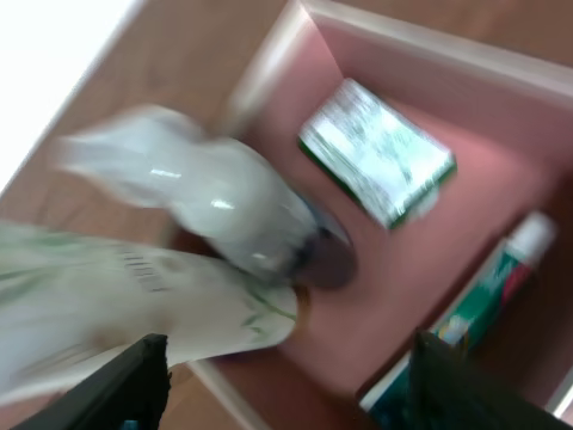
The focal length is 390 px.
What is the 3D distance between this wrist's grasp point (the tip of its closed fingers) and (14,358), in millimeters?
62

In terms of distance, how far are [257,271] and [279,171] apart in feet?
0.392

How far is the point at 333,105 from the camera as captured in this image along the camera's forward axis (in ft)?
0.866

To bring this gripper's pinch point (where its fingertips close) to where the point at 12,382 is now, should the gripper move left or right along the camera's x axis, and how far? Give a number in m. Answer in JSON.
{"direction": "left", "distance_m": 0.059}

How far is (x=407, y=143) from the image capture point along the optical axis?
0.751 feet

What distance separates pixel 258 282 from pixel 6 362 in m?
0.125

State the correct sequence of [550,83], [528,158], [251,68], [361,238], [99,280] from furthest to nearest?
[251,68]
[361,238]
[528,158]
[550,83]
[99,280]

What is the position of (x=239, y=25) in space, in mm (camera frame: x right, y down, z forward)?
(-43, -173, 353)

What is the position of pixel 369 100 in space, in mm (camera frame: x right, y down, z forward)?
(52, -72, 246)

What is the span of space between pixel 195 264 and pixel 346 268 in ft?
0.329

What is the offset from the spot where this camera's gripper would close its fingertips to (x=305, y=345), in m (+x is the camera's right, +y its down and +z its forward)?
(0.015, 0.053, 0.162)

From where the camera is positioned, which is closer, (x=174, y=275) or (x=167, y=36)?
(x=174, y=275)

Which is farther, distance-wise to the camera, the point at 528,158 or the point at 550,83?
the point at 528,158

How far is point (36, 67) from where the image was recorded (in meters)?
0.402

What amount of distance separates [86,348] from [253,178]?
0.089 meters

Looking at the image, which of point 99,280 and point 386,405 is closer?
point 99,280

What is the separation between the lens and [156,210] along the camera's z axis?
1.127ft

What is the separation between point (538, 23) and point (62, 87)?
454 mm

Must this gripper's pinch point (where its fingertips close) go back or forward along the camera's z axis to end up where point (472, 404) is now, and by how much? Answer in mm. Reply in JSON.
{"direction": "back", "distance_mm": 33}

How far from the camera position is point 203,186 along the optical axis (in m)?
0.150

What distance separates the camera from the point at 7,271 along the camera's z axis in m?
0.110

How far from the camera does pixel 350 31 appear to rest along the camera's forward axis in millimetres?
203

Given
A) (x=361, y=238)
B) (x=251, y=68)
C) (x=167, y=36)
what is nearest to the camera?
(x=361, y=238)

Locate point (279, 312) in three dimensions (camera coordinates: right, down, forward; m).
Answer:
(-0.004, 0.054, 0.216)

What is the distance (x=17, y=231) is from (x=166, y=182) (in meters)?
0.052

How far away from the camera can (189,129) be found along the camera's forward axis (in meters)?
0.143

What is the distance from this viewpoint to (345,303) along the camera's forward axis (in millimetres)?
251
